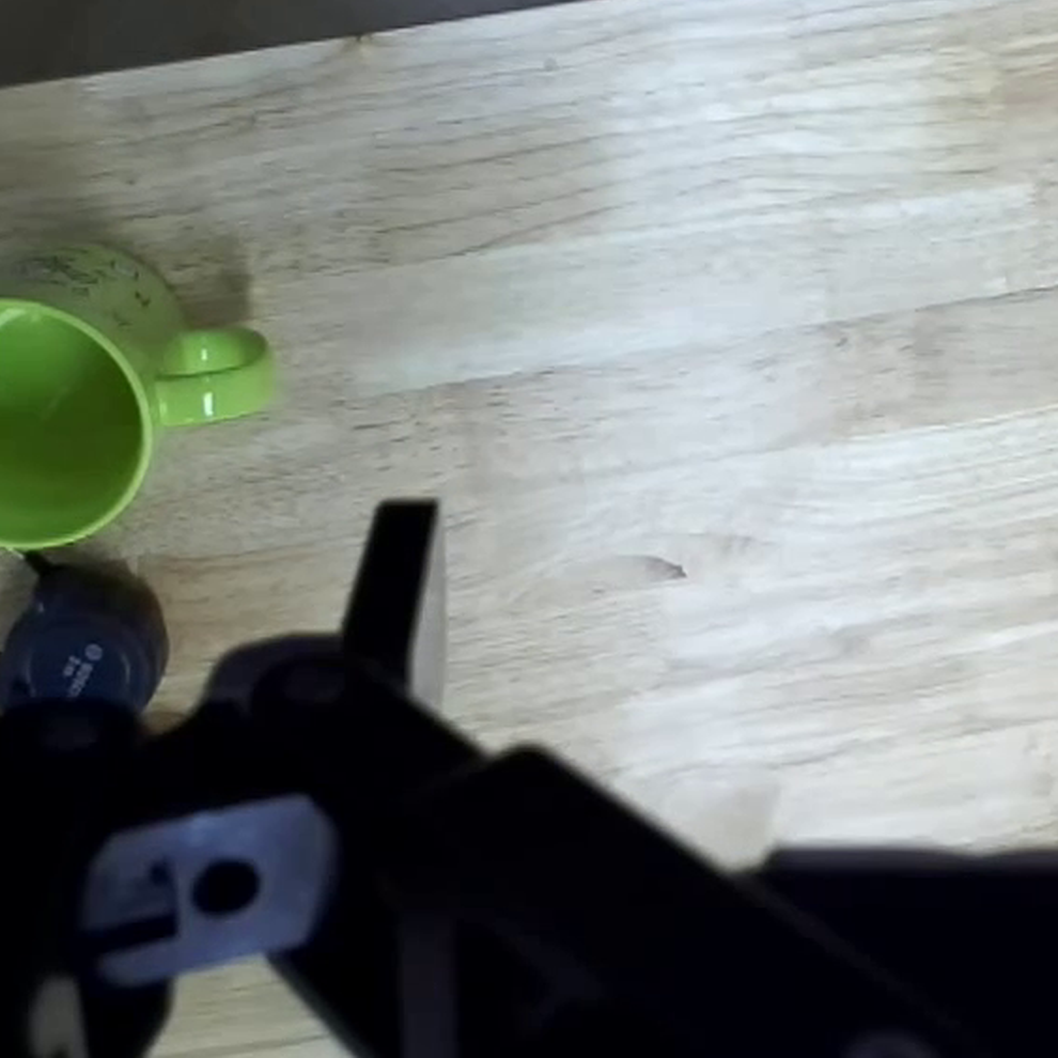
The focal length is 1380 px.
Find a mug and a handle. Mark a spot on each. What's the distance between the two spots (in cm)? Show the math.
Mug: pixel (49, 374), depth: about 53.0 cm
Handle: pixel (217, 378), depth: about 47.1 cm
Difference across the image: about 7.9 cm
Depth difference = 53.0 - 47.1 = 5.9 cm
Distance = sqrt(difference across the image^2 + depth difference^2) = sqrt(7.9^2 + 5.9^2) = 9.9 cm
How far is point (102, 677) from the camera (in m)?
0.54
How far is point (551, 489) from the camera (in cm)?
57.1
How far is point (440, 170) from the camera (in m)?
0.53
